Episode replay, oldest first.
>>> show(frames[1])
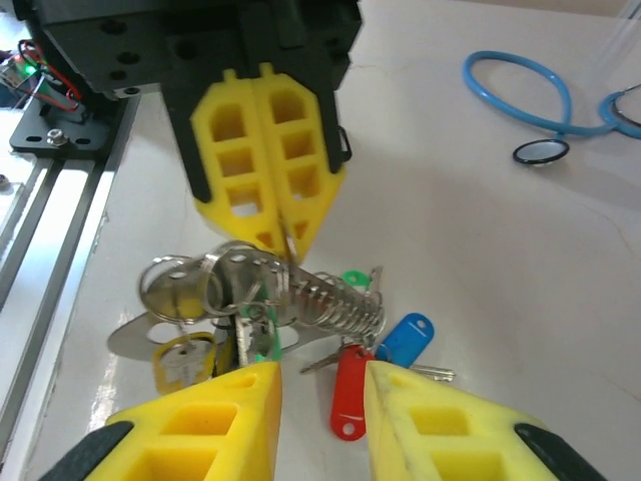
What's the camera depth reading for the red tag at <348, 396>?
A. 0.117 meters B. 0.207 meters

B. 0.207 meters

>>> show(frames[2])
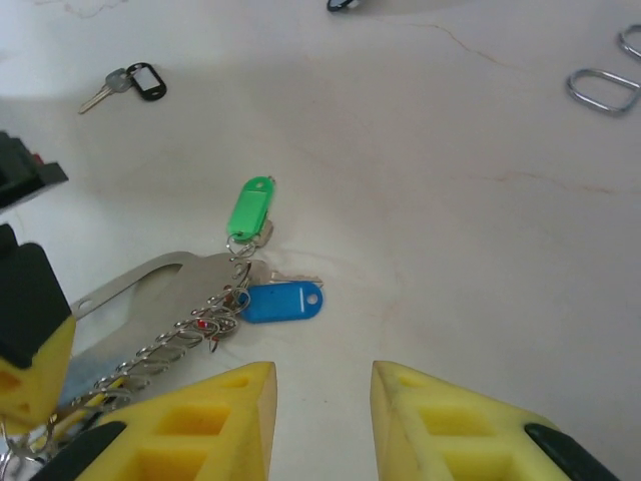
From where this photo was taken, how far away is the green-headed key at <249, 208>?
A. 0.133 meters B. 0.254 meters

B. 0.254 meters

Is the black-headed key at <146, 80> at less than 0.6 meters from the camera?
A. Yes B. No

A. Yes

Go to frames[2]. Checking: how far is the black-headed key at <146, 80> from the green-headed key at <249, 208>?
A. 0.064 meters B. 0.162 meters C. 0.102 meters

B. 0.162 meters

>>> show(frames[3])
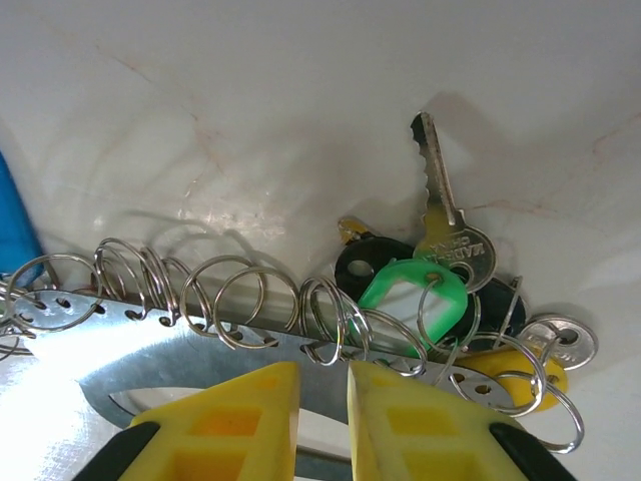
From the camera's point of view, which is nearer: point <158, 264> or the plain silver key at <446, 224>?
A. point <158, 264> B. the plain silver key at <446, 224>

B. the plain silver key at <446, 224>

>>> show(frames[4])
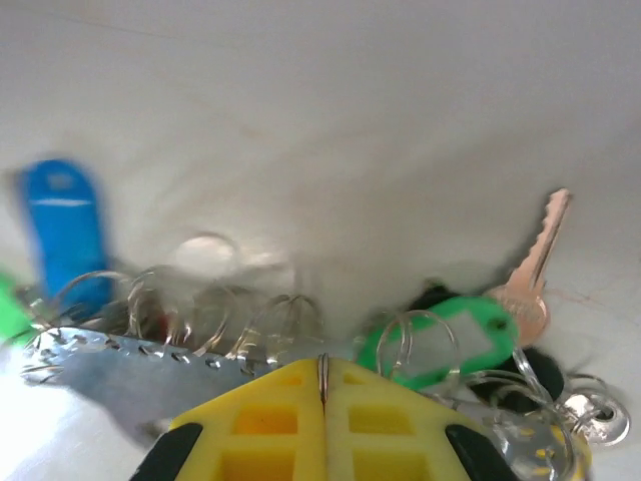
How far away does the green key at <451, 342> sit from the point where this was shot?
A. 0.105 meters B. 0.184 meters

A. 0.105 meters

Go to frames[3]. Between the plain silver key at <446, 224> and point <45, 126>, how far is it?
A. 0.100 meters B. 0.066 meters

A. 0.100 meters

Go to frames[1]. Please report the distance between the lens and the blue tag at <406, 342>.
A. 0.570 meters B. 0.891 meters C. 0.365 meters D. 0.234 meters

D. 0.234 meters

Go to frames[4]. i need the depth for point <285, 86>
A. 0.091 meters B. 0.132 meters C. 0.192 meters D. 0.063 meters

A. 0.091 meters

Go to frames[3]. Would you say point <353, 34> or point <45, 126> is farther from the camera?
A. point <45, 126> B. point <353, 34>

A. point <45, 126>

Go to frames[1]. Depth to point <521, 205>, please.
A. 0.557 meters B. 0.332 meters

B. 0.332 meters

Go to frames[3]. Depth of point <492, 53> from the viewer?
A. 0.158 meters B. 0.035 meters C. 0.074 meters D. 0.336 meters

C. 0.074 meters

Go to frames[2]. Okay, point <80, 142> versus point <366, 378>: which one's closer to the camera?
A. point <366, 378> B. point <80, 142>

A. point <366, 378>

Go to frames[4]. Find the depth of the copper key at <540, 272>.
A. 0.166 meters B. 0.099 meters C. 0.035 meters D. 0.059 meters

B. 0.099 meters

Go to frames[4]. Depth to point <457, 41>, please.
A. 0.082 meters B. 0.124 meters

A. 0.082 meters

